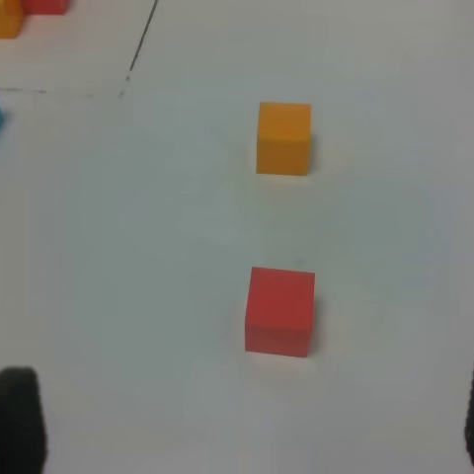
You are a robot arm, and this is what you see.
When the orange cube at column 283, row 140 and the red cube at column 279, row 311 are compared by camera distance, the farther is the orange cube.
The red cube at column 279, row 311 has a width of 0.04m.
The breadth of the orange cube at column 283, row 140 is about 0.04m.
